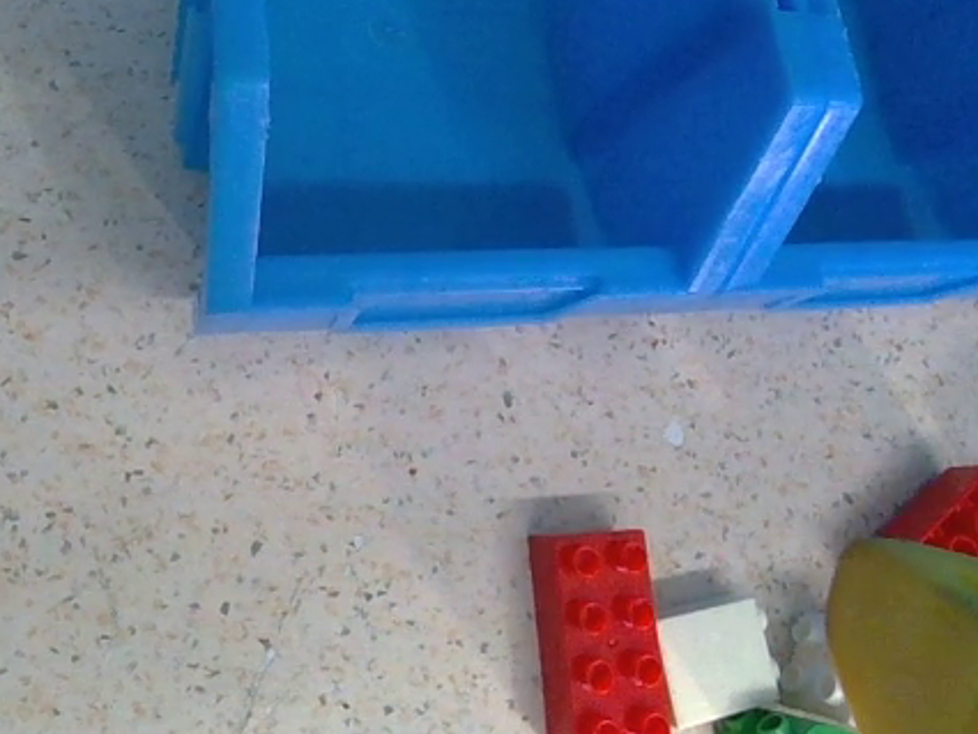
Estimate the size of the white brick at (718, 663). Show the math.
Actual span ≈ 3.3 cm
Opposite edges: (706, 608), (731, 717)
Span in the image = √((731 − 706)² + (717 − 608)²) = 112 px
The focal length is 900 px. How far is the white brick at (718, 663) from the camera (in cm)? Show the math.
Depth = focal length × actual span ÷ span in the image = 900 × 3.3 ÷ 112 = 26.5 cm
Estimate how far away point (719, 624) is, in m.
0.281
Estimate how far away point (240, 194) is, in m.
0.203
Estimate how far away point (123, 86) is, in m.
0.295
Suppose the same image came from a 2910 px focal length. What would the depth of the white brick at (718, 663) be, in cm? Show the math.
Depth = focal length × actual span ÷ span in the image = 2910 × 3.3 ÷ 112 = 85.7 cm
